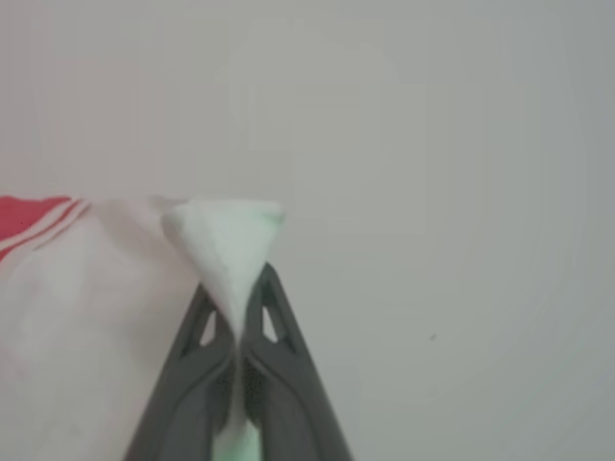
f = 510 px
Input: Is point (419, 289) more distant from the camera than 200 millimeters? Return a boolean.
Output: true
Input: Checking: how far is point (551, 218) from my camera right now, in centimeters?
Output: 33.2 centimeters
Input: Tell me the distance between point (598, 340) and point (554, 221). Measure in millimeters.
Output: 76 millimeters
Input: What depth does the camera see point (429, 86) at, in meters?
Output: 0.319 meters
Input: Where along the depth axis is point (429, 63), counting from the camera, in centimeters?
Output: 31.7 centimeters
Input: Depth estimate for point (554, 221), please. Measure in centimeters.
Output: 33.2 centimeters
